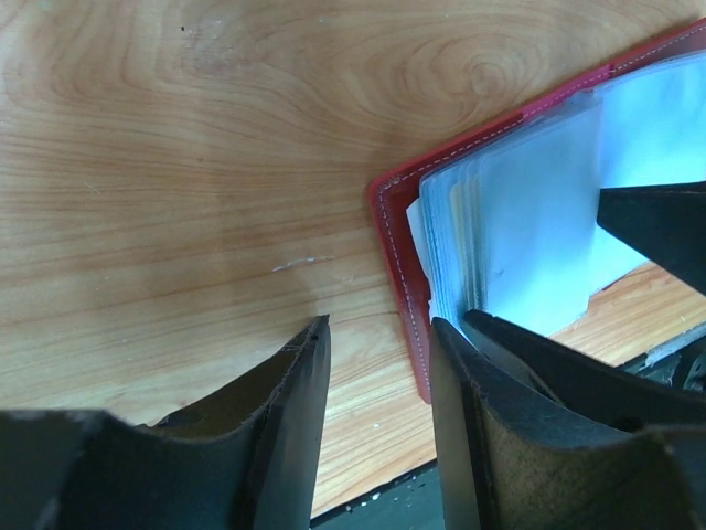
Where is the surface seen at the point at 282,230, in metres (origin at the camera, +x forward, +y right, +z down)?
(0.132, -0.019, -0.009)

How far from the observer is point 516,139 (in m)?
0.147

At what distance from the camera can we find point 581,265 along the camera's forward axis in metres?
0.189

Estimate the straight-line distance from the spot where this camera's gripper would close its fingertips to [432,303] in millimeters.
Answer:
25

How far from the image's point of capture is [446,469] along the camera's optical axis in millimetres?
104

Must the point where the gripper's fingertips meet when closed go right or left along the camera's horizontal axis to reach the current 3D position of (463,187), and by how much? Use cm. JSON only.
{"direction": "right", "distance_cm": 2.6}

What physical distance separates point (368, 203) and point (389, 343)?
0.056 metres

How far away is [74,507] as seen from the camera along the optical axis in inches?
1.24

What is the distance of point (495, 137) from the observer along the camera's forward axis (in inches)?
5.93

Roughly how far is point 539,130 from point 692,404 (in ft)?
0.307

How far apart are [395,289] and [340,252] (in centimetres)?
2.7

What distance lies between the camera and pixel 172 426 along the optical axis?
0.070 m

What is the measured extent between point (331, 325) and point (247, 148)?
6.3cm

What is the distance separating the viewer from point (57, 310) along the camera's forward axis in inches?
4.46

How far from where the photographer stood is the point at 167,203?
11.5cm

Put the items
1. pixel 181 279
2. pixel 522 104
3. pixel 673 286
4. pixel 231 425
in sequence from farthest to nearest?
1. pixel 673 286
2. pixel 522 104
3. pixel 181 279
4. pixel 231 425

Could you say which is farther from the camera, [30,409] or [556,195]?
[556,195]

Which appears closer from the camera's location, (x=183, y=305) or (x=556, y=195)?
(x=183, y=305)

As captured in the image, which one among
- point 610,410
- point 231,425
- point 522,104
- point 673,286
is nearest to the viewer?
point 231,425

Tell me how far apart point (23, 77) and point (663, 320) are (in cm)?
32.4

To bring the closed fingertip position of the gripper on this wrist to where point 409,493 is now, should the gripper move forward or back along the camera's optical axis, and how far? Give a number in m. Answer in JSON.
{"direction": "forward", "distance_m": 0.070}

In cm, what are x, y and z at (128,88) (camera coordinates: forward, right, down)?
(10.1, -4.6, -3.6)

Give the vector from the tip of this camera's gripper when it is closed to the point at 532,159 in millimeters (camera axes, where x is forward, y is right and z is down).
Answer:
(3, 51, -53)

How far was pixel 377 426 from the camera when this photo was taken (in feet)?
0.619

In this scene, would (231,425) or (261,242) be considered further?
(261,242)

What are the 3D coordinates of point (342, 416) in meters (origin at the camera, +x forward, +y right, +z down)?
(0.176, -0.004, 0.056)

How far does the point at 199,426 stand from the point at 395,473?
161 millimetres
